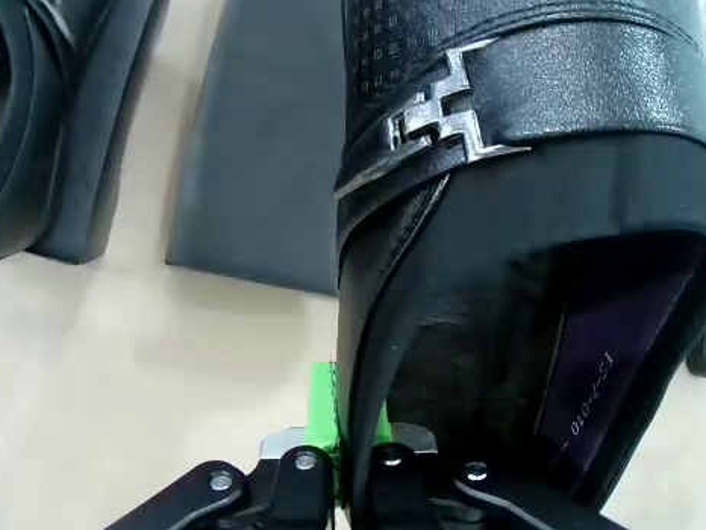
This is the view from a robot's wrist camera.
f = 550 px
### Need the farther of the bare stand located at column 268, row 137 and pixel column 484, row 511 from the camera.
bare stand located at column 268, row 137

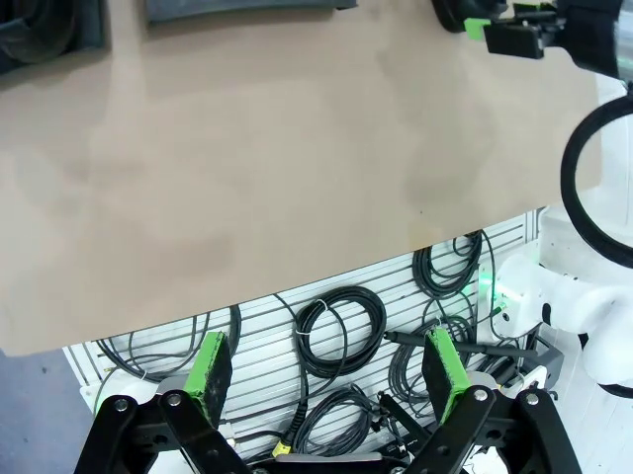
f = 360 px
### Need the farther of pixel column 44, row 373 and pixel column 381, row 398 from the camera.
pixel column 44, row 373

